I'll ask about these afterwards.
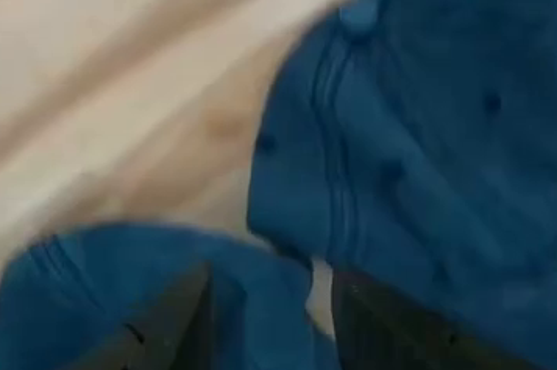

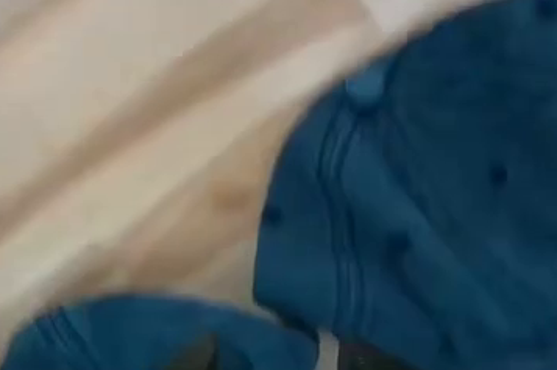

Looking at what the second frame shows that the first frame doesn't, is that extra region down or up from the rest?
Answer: up
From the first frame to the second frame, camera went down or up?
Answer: up
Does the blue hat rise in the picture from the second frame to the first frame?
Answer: yes
